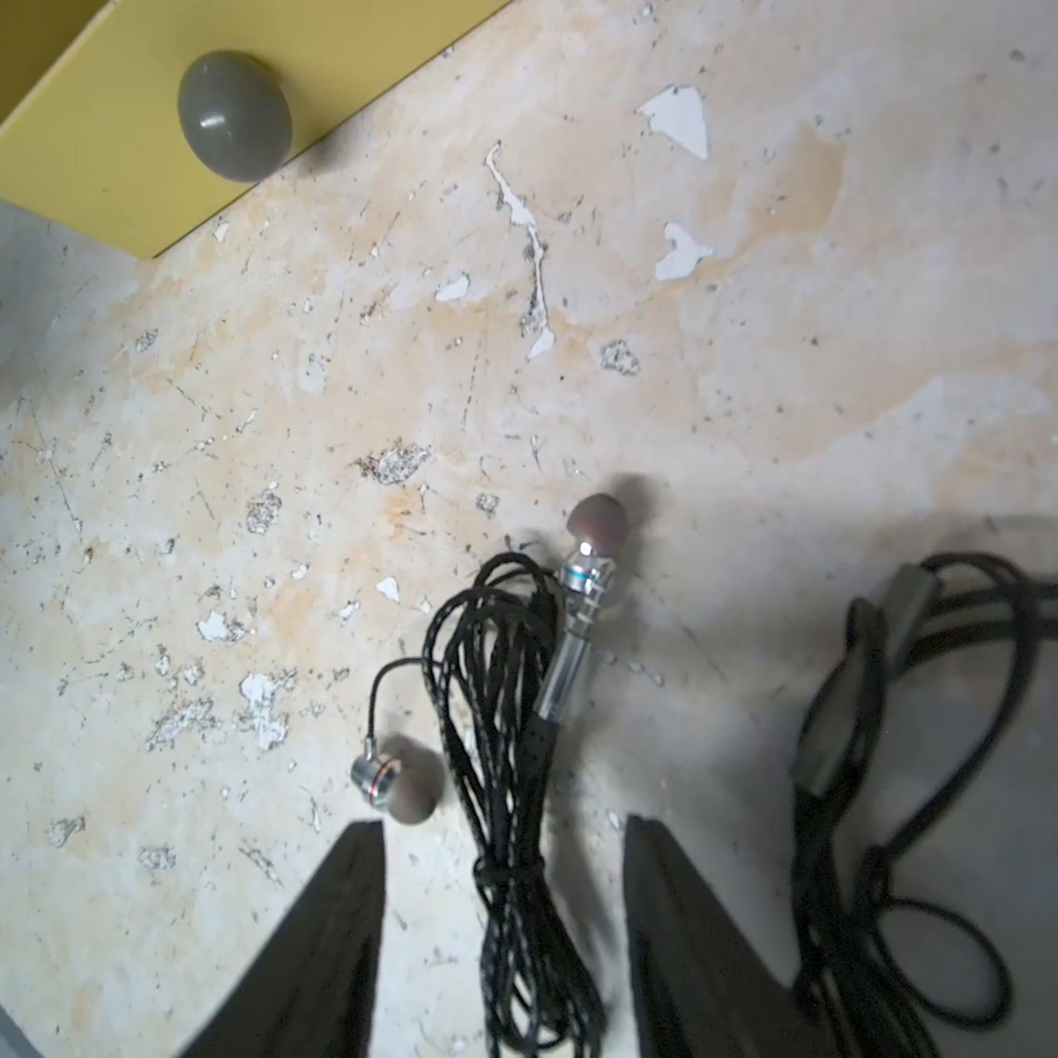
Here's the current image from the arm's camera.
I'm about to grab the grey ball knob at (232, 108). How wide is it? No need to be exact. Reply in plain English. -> The breadth of the grey ball knob at (232, 108) is about 27 millimetres.
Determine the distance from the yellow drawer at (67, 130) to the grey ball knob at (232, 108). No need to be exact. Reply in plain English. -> The yellow drawer at (67, 130) and the grey ball knob at (232, 108) are 62 millimetres apart.
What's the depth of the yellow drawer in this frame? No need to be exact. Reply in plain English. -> The camera's distance to the yellow drawer comes out to 173 millimetres.
